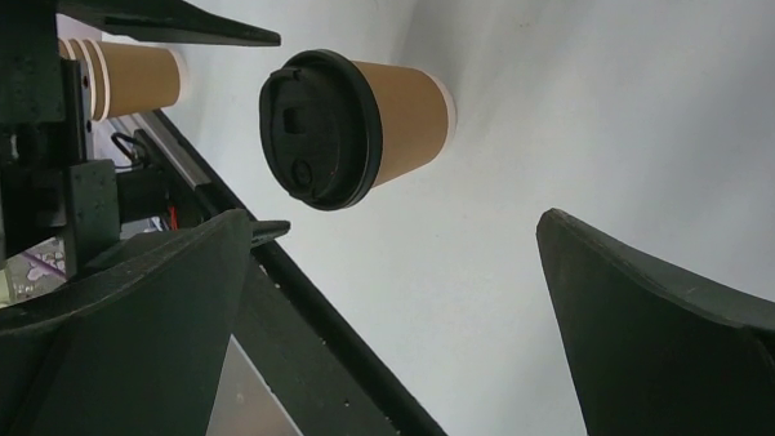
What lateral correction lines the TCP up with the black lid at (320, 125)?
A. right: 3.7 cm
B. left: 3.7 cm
B
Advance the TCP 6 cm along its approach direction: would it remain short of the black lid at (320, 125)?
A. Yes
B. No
A
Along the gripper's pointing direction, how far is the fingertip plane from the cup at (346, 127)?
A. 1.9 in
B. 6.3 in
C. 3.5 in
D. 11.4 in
C
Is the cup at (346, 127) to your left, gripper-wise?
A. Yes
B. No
A
